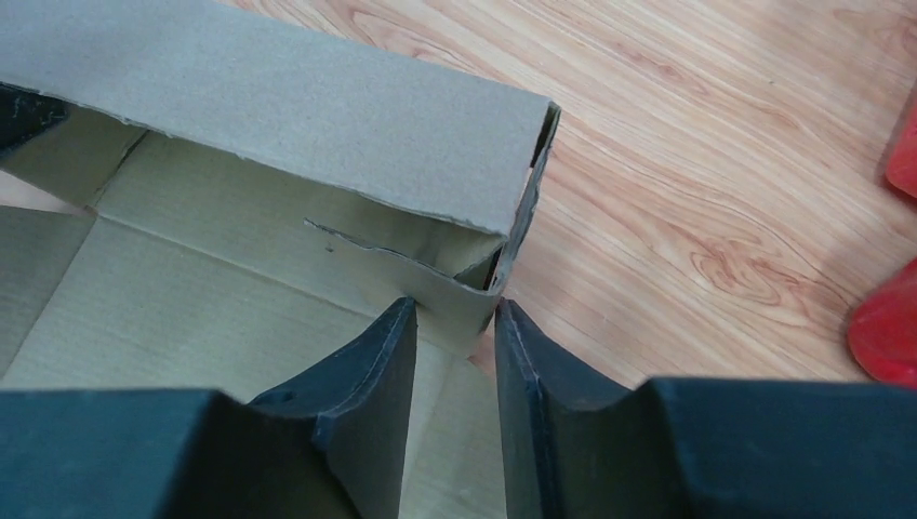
Input: Give the distance from the end effector fingertips to the cardboard box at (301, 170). Report lengths in inches. Leave out the unit.
Output: 2.5
